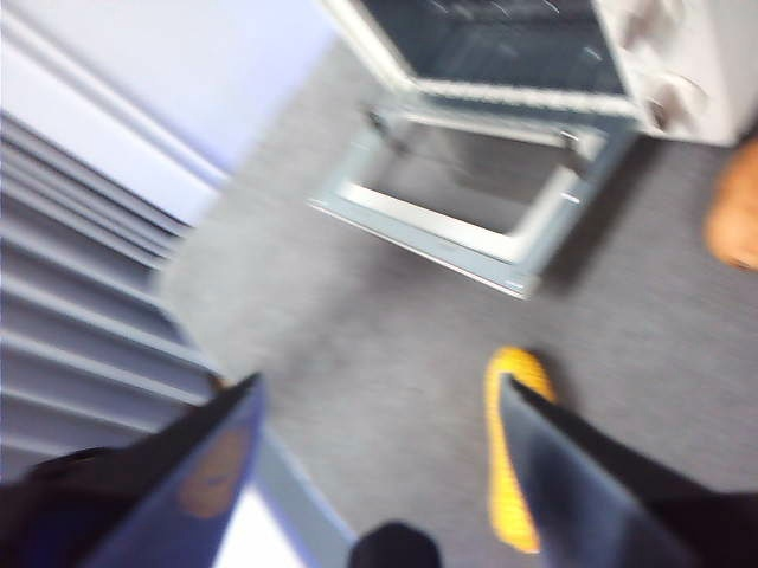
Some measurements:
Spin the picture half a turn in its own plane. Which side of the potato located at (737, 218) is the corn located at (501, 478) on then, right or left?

right

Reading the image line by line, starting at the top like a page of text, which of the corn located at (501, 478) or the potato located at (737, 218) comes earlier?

the potato

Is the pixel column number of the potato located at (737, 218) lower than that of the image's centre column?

no

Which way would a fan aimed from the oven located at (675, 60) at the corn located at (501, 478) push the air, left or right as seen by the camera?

left

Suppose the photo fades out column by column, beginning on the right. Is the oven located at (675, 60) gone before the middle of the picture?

yes

